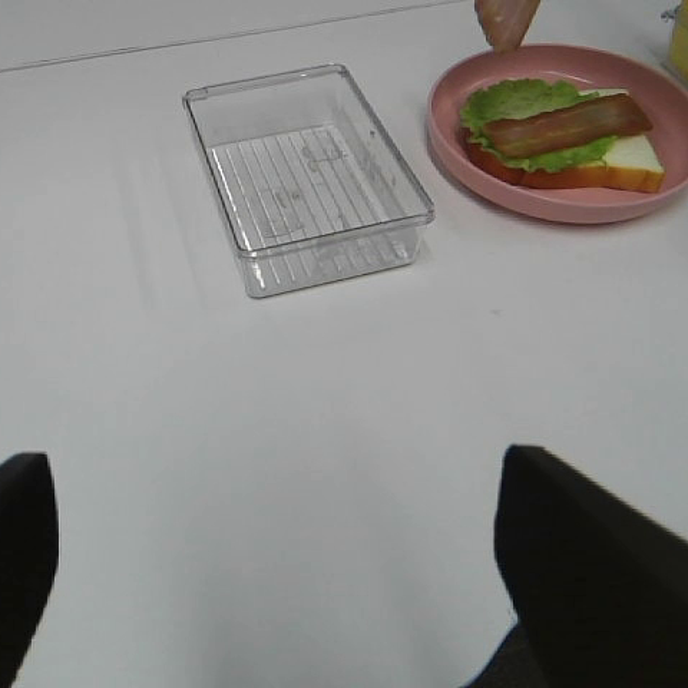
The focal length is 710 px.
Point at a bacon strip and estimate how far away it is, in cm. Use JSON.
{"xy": [596, 118], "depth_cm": 53.6}
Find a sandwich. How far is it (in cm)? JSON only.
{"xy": [539, 135], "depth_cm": 52.8}
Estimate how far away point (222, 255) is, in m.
0.500
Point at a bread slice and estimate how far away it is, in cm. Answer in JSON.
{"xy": [628, 168], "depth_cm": 51.6}
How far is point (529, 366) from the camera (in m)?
0.434
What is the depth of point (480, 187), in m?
0.518
